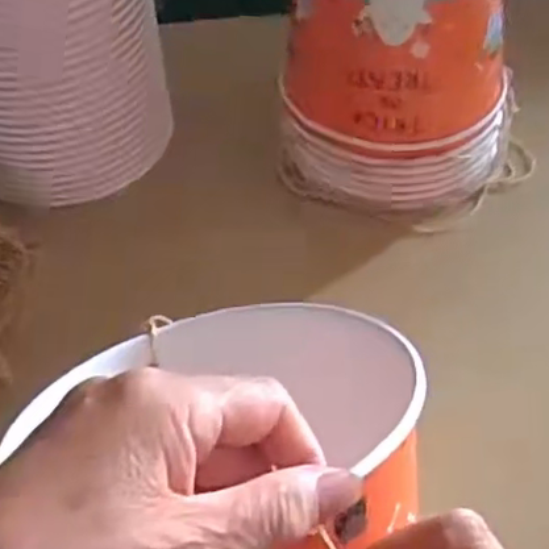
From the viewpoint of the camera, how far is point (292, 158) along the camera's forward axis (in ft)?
2.00

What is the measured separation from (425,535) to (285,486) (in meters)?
0.05

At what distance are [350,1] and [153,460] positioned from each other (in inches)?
14.34

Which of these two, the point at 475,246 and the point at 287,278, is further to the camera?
the point at 287,278

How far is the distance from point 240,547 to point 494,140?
450mm

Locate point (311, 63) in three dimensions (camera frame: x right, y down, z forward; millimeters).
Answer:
(25, -144, 561)

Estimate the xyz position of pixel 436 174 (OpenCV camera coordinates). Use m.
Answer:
(0.116, -0.071, 0.589)

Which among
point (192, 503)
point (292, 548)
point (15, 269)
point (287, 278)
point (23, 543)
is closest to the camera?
point (23, 543)

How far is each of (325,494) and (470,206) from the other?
0.39 meters

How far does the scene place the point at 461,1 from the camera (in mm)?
510

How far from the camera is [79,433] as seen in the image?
0.759 feet

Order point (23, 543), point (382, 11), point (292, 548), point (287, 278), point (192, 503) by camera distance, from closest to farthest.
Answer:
point (23, 543), point (192, 503), point (292, 548), point (382, 11), point (287, 278)

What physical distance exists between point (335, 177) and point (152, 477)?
1.301 feet

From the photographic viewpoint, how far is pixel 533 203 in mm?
605

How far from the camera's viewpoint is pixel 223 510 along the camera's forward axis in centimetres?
23.6

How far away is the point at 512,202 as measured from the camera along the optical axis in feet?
2.01

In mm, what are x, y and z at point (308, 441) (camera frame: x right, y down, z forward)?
(11, 54, 274)

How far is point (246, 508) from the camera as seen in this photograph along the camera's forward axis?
0.780ft

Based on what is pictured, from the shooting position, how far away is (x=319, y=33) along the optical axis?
54.2 cm

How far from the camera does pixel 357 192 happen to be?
59.7 centimetres

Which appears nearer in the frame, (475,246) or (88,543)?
(88,543)

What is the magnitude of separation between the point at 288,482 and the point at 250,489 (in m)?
0.01

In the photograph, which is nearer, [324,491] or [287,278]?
[324,491]
